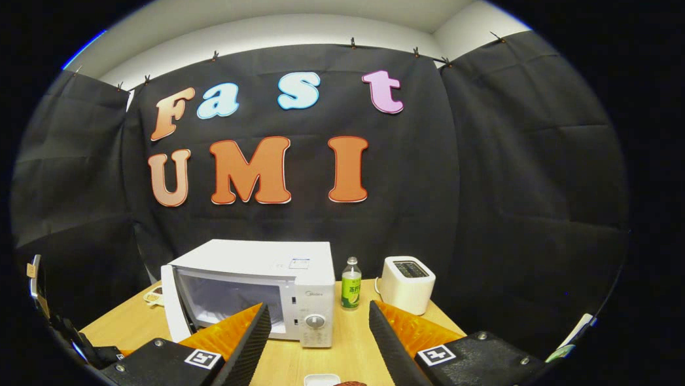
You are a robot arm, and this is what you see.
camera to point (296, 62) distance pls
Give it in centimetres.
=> 83.9 cm
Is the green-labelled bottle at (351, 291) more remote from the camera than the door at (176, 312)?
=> Yep
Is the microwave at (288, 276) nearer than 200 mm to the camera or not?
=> Nope
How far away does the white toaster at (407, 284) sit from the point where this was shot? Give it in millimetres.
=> 533 mm
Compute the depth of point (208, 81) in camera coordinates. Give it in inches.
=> 30.6 in
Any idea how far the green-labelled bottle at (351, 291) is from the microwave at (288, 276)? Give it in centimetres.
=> 29.0 cm
